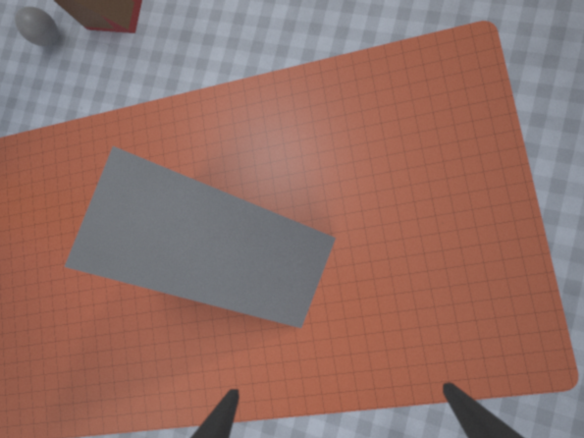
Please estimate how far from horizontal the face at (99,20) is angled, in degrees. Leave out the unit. 90
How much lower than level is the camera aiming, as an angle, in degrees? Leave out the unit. 76
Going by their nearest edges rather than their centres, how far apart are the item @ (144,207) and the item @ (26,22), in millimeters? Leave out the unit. 209
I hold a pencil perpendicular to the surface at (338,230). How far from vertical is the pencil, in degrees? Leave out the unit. 0
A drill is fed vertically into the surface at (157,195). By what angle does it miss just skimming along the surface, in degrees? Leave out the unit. 56
